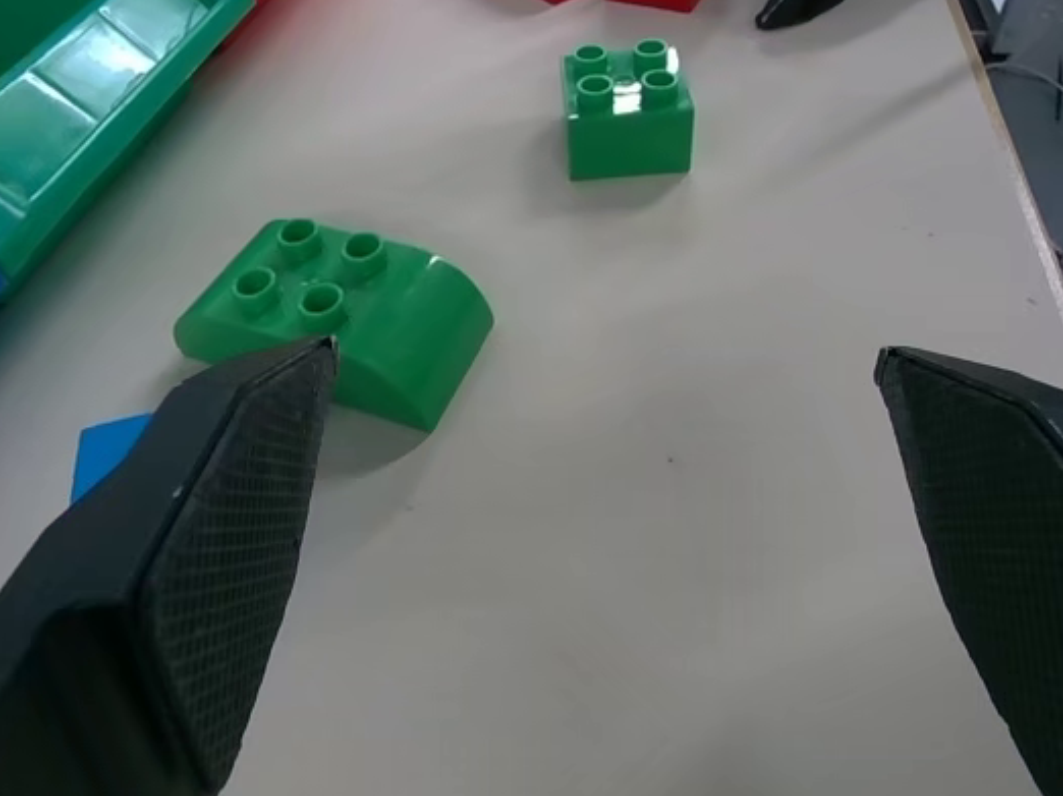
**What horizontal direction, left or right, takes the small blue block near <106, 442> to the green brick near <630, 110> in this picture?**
right

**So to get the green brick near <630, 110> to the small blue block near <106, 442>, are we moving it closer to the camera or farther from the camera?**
closer

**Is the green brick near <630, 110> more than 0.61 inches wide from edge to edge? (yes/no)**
yes

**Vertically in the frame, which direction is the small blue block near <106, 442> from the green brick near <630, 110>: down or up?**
down

